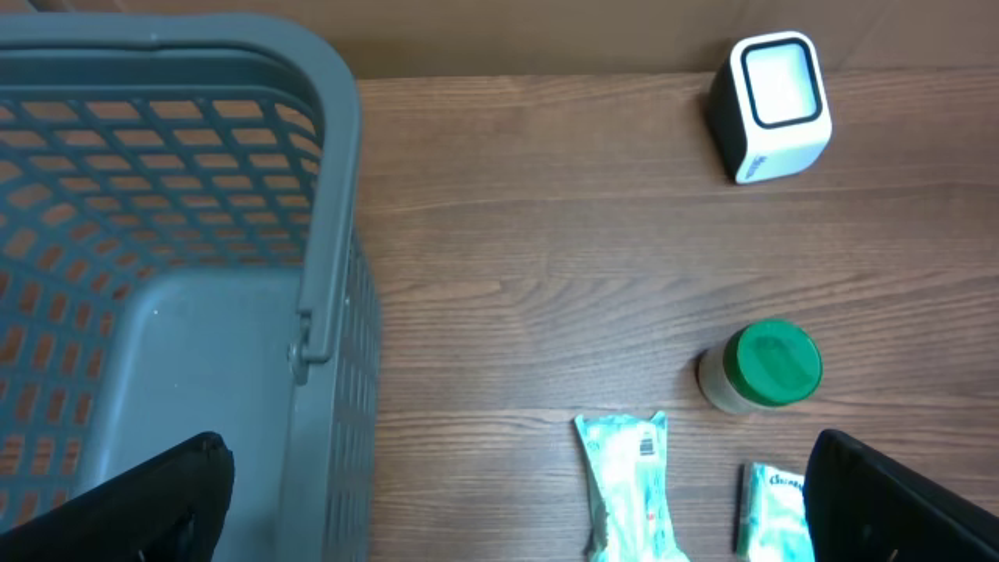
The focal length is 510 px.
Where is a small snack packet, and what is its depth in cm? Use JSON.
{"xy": [632, 537], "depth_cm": 39.2}
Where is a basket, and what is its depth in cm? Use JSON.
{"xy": [192, 313], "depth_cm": 47.8}
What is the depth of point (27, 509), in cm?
35.8
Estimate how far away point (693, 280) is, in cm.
49.9
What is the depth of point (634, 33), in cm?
54.2
